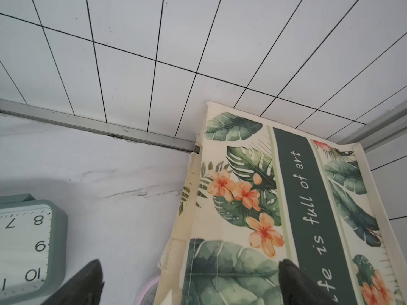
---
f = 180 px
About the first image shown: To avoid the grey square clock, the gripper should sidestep right.
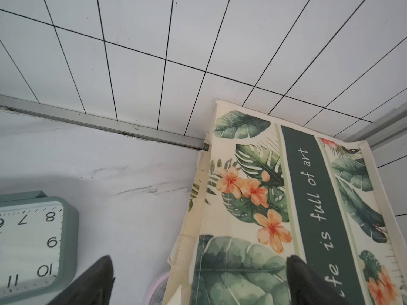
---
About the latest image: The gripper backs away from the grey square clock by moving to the right.
